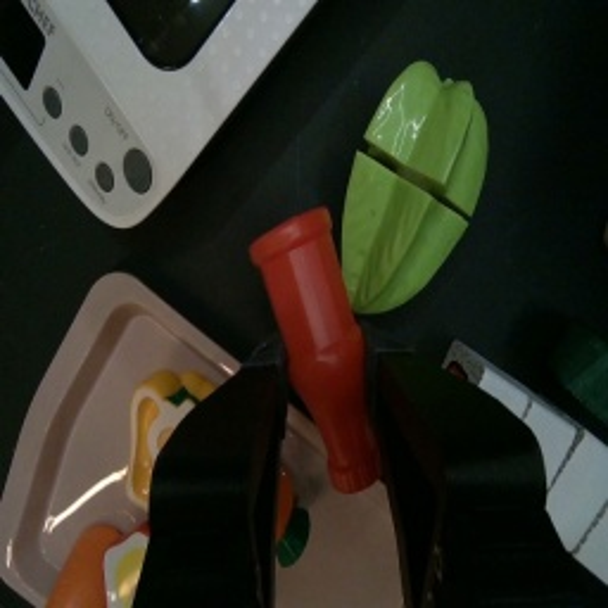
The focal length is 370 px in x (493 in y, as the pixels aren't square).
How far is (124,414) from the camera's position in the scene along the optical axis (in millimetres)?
206

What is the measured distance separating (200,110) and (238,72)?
20 millimetres

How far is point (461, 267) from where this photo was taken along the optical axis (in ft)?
0.607

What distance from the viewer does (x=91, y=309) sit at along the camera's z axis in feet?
0.609

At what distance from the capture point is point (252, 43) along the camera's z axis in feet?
0.501

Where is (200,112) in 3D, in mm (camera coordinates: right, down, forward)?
(-43, -60, 155)

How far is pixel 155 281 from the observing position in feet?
0.652

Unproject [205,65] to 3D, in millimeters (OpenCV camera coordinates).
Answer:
(-40, -74, 153)

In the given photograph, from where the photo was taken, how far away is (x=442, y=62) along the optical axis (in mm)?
173

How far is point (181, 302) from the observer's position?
200mm

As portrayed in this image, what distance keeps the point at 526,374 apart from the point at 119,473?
22.4 centimetres

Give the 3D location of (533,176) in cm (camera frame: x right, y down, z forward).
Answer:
(11.0, -4.6, 17.8)

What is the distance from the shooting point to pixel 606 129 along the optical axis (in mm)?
172

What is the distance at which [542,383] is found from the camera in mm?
188
